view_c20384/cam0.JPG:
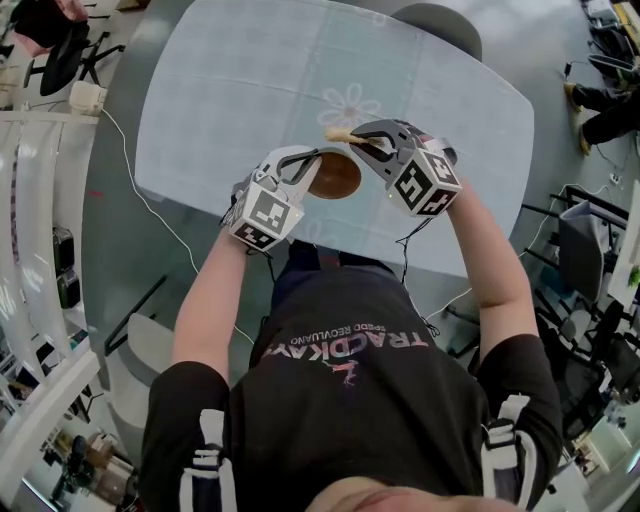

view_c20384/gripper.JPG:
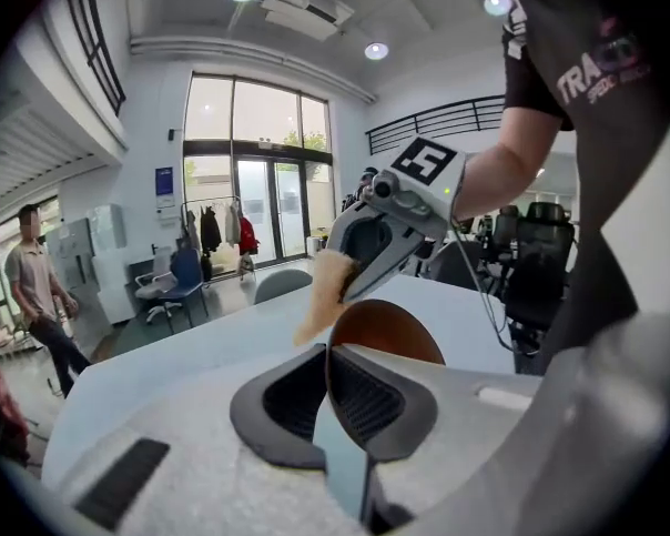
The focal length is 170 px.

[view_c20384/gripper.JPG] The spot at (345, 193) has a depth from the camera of 4251 mm.
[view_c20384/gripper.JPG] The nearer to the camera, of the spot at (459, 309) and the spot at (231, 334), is the spot at (231, 334).
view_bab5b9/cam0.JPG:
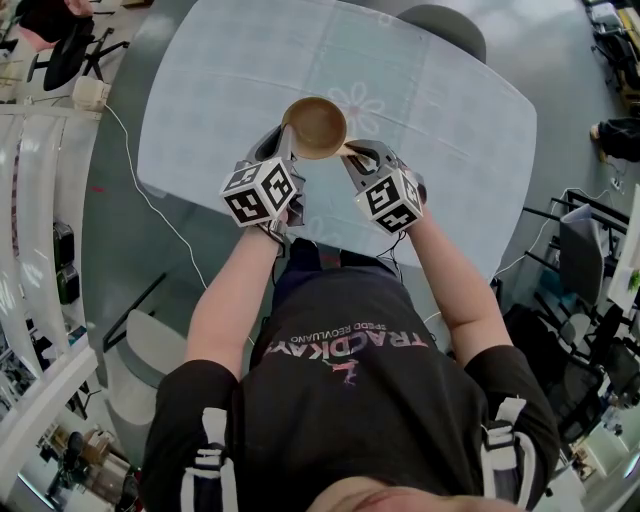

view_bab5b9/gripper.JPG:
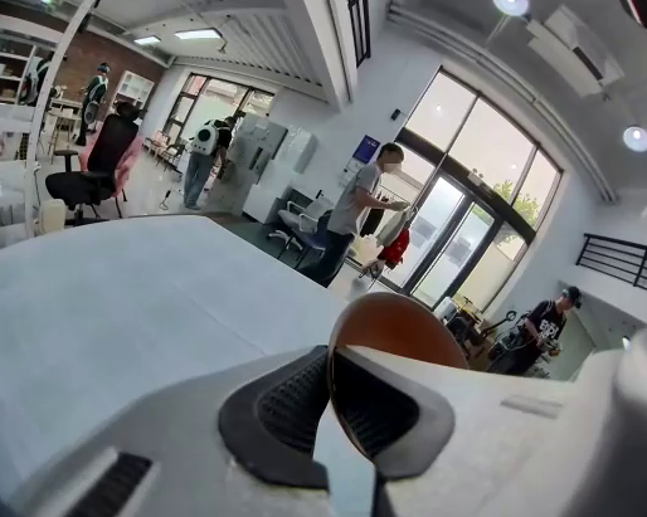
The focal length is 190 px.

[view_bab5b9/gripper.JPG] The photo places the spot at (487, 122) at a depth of 2490 mm.
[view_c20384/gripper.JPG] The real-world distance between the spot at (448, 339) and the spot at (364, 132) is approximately 5907 mm.
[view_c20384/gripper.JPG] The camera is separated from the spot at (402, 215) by 164 mm.
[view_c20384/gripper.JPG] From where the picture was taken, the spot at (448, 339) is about 343 mm away.
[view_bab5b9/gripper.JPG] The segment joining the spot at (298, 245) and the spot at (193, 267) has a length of 2468 mm.
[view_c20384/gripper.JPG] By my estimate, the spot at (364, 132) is 4274 mm from the camera.
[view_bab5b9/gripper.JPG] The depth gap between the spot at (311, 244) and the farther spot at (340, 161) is 987 mm.
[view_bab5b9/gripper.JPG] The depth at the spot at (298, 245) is 2803 mm.
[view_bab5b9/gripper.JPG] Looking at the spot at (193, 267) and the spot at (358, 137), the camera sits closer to the spot at (193, 267).
